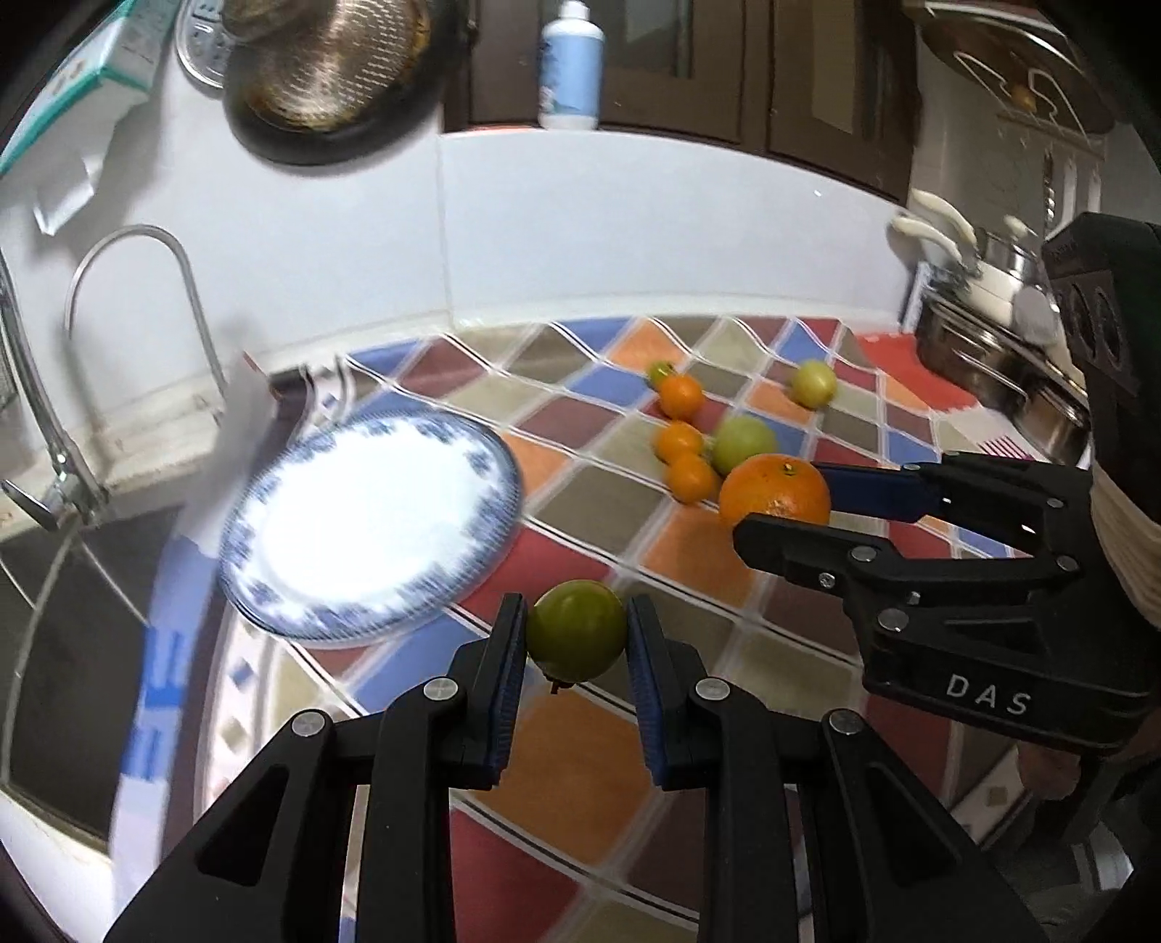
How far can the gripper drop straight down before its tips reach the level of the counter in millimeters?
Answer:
81
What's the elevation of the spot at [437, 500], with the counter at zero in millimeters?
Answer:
0
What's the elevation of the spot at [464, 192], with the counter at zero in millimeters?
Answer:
176
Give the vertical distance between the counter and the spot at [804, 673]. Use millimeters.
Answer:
0
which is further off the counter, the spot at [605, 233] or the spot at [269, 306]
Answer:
spot at [605, 233]
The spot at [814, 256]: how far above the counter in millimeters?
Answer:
121
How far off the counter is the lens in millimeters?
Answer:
193
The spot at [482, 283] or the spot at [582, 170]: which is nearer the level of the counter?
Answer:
spot at [482, 283]
